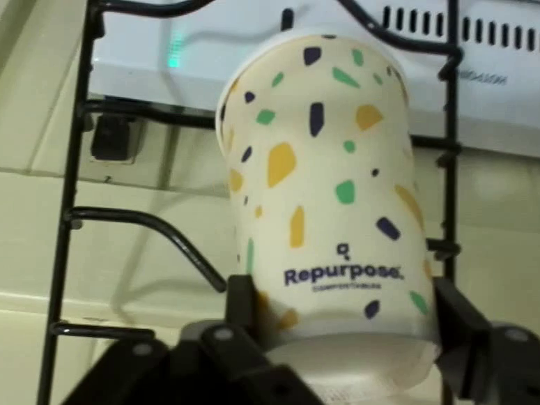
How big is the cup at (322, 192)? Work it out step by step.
Physical size ~ 13.1 cm
Opposite edges: (300, 28), (350, 401)
Size in pixels = sqrt((350 - 300)**2 + (401 - 28)**2) = 376 px
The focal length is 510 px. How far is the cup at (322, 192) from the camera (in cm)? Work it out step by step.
Depth = focal length * physical size / size in pixels = 510 * 13.1 / 376 = 17.8 cm
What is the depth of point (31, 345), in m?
0.326
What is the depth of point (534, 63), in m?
0.396
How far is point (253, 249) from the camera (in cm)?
16.2
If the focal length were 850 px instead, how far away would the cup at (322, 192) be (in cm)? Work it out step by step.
Depth = focal length * physical size / size in pixels = 850 * 13.1 / 376 = 29.6 cm
